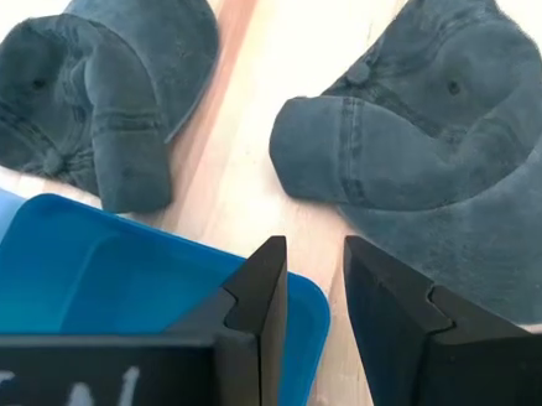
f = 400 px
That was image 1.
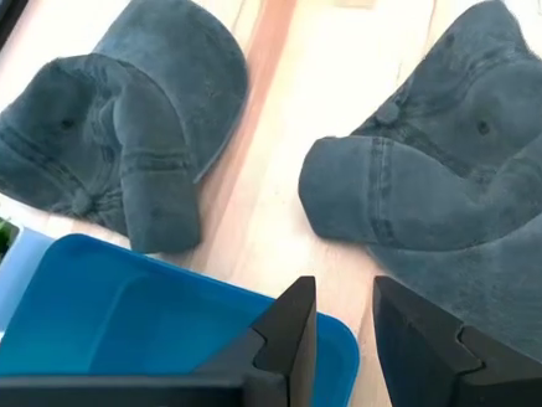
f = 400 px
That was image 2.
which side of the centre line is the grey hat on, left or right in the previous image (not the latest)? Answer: Right
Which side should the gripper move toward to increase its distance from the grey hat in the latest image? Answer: Left
